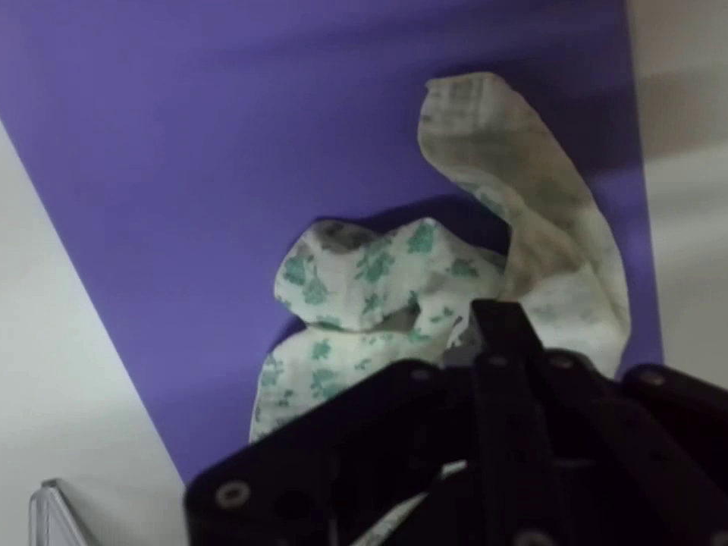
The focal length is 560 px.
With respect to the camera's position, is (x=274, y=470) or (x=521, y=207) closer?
(x=274, y=470)

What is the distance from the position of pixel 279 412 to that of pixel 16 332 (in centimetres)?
12.9

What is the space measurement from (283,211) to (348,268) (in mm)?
42

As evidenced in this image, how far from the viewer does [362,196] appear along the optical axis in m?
0.25

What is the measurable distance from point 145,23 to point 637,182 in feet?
0.71

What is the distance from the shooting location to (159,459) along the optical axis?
0.976 ft

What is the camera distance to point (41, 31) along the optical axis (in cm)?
22.8

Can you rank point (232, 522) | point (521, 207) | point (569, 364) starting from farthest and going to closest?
point (521, 207) → point (569, 364) → point (232, 522)

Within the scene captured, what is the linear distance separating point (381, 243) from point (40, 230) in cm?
15.2

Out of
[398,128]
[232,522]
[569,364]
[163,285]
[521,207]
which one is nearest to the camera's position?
[232,522]

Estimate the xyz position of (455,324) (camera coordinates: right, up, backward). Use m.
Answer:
(0.039, -0.022, -0.234)

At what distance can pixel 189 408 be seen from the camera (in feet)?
0.94

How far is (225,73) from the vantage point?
0.760 feet

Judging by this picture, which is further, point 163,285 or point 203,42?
point 163,285

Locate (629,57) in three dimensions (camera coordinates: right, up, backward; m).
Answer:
(0.111, 0.090, -0.226)

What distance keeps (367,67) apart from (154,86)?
8.7cm

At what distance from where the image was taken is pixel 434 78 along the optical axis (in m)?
0.23

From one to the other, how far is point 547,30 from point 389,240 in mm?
107

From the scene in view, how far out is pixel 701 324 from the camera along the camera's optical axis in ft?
0.88

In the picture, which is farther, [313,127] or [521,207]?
[313,127]

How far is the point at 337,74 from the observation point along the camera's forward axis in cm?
23.1

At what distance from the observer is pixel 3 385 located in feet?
0.93

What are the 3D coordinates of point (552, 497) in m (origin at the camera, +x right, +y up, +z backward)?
(0.026, -0.031, -0.075)
